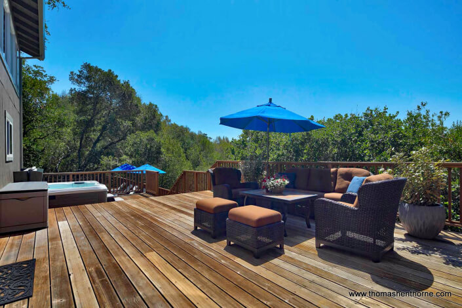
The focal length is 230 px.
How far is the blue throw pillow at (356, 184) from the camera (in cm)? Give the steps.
Opposite edges: (346, 192), (366, 177)
Physical size ≈ 40.9 cm
Apparent size = √((366 − 346)² + (192 − 177)²) = 25 px
Distance = focal length × physical size / apparent size = 230 × 40.9 / 25 = 376.3 cm
